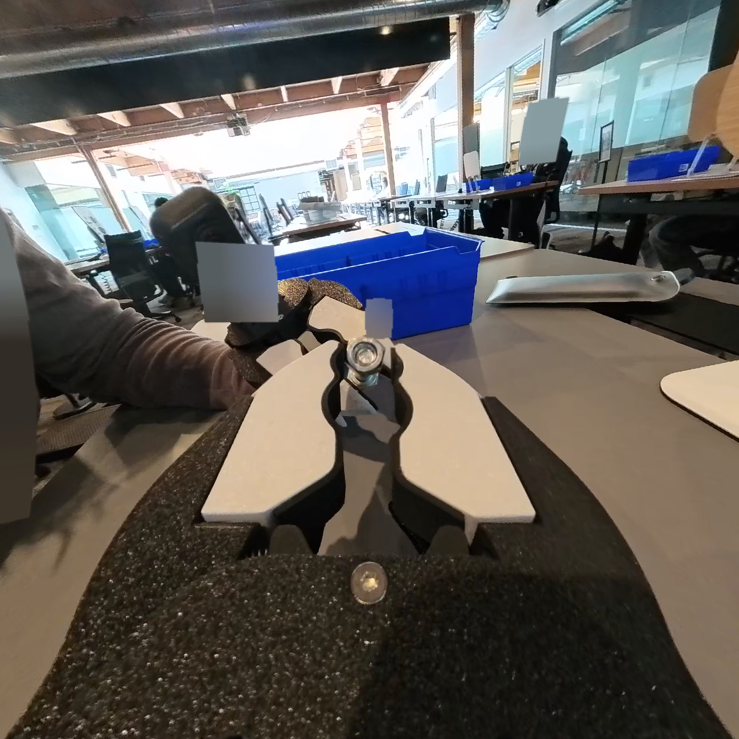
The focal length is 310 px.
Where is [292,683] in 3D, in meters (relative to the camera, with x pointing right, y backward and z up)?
(-0.010, -0.039, -0.040)

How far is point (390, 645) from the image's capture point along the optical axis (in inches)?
1.66

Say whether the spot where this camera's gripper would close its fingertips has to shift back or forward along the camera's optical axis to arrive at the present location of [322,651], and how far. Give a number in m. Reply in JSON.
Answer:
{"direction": "back", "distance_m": 0.101}

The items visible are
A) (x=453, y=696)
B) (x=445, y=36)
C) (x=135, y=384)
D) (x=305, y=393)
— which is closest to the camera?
(x=453, y=696)

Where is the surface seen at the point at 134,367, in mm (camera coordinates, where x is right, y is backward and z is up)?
(-246, -325, 2)

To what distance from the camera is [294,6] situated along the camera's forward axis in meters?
3.39

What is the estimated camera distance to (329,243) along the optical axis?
1425mm

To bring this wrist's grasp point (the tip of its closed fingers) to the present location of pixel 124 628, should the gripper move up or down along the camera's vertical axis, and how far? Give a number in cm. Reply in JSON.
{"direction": "down", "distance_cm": 4.9}

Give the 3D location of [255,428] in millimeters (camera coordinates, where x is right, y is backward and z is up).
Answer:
(-30, -82, -16)

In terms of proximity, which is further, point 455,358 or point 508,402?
point 455,358

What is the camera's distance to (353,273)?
1.128ft

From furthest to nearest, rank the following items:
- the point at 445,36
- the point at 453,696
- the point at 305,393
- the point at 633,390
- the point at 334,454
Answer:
the point at 445,36 → the point at 633,390 → the point at 305,393 → the point at 334,454 → the point at 453,696

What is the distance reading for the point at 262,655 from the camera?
0.135 ft

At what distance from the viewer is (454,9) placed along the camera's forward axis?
3653 mm

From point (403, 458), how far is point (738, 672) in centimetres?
15.6

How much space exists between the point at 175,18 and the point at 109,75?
1175 mm

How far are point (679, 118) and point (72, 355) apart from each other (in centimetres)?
515.2

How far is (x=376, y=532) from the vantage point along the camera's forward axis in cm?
17.9

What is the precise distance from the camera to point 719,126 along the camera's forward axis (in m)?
0.24

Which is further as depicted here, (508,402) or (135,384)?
(135,384)

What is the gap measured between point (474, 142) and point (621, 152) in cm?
218.9

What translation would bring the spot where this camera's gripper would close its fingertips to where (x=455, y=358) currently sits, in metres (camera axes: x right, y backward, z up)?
(0.095, -0.194, 0.002)

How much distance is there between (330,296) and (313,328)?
3.1 centimetres

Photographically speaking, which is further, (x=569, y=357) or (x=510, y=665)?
(x=569, y=357)

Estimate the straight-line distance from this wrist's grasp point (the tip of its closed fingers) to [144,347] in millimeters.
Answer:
302

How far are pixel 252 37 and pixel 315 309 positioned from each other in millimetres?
5058

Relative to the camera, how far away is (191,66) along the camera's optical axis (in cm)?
383.4
